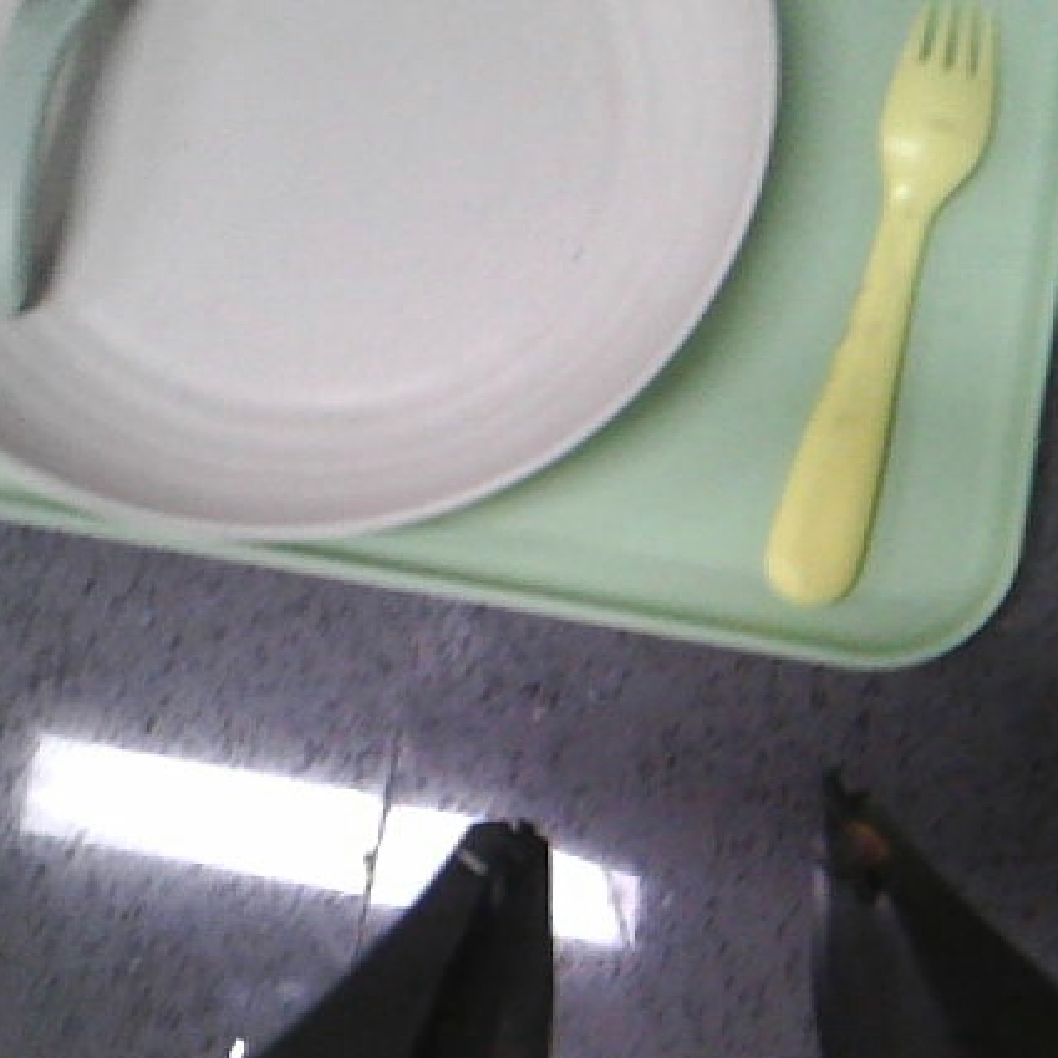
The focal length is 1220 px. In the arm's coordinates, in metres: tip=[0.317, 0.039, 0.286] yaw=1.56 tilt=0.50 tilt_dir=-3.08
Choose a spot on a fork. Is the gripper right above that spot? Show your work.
Fork: at (937, 125)
Where the gripper would land: (712, 803)
Error right in the image ≈ 0.059 m
Error up in the image ≈ 0.161 m
Image right, in the arm's axes = (cos(yaw), sin(yaw)) = (cos(1.56), sin(1.56)) = (0.011, 1.000)
Image up, in the arm's axes = (-sin(yaw), cos(yaw)) = (-1.000, 0.011)
Move = error right * image right + error up * image up = 0.059 * (0.011, 1.000) + 0.161 * (-1.000, 0.011) = (-0.160, 0.061) m
Target = tip + move = (0.317, 0.039) + (-0.160, 0.061) = (0.157, 0.100) m
Length of the move = sqrt((-0.160)^2 + 0.061^2) = 0.171 m
Lined up (within 0.02 m)? 0.171 >= 0.02, so no
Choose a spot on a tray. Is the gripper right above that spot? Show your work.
Tray: at (638, 536)
Where the gripper would land: (712, 803)
Error right in the image ≈ -0.016 m
Error up in the image ≈ 0.064 m
Image right, in the arm's axes = (cos(yaw), sin(yaw)) = (cos(1.56), sin(1.56)) = (0.011, 1.000)
Image up, in the arm's axes = (-sin(yaw), cos(yaw)) = (-1.000, 0.011)
Move = error right * image right + error up * image up = -0.016 * (0.011, 1.000) + 0.064 * (-1.000, 0.011) = (-0.064, -0.015) m
Target = tip + move = (0.317, 0.039) + (-0.064, -0.015) = (0.253, 0.024) m
Length of the move = sqrt((-0.064)^2 + (-0.015)^2) = 0.066 m
Lined up (within 0.02 m)? 0.066 >= 0.02, so no
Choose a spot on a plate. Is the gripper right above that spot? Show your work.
Plate: at (389, 242)
Where the gripper would land: (712, 803)
Error right in the image ≈ -0.074 m
Error up in the image ≈ 0.138 m
Image right, in the arm's axes = (cos(yaw), sin(yaw)) = (cos(1.56), sin(1.56)) = (0.011, 1.000)
Image up, in the arm's axes = (-sin(yaw), cos(yaw)) = (-1.000, 0.011)
Move = error right * image right + error up * image up = -0.074 * (0.011, 1.000) + 0.138 * (-1.000, 0.011) = (-0.139, -0.072) m
Target = tip + move = (0.317, 0.039) + (-0.139, -0.072) = (0.178, -0.033) m
Length of the move = sqrt((-0.139)^2 + (-0.072)^2) = 0.157 m
Lined up (within 0.02 m)? 0.157 >= 0.02, so no
